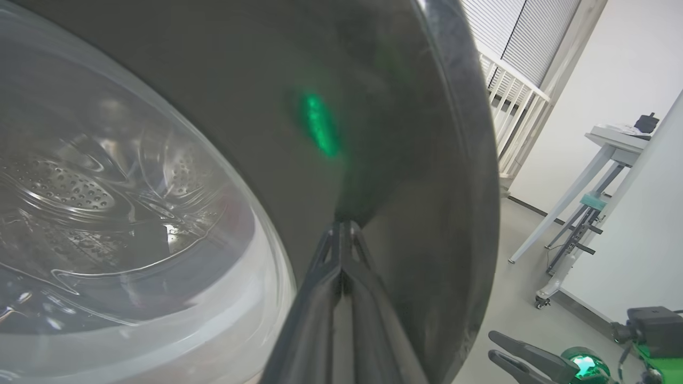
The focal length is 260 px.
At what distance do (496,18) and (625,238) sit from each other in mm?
1545

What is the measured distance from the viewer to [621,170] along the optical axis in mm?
1634

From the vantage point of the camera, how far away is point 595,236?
1195mm

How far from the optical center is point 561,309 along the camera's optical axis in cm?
128.9

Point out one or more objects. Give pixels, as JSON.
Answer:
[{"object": "glass window", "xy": [106, 186]}]

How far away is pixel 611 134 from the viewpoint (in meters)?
1.275

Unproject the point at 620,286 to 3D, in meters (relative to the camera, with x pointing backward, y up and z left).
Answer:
(-1.179, -0.388, -1.323)

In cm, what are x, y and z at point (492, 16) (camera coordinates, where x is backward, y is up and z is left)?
(-165.8, 126.0, -97.6)

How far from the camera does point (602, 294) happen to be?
4.011 feet

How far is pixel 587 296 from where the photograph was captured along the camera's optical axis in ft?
4.118

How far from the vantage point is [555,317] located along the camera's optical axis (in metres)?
1.221

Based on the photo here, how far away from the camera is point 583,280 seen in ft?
4.110
